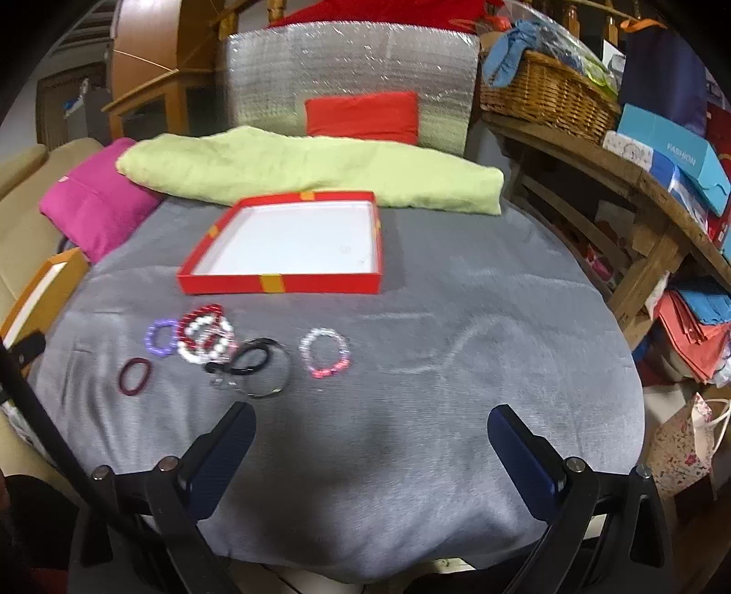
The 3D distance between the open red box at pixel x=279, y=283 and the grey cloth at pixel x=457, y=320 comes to twenty-one centimetres.
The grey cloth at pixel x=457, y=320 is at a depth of thirty-one centimetres.
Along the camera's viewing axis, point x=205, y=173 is forty-four centimetres out.
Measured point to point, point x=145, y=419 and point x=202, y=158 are fifty-three centimetres apart.
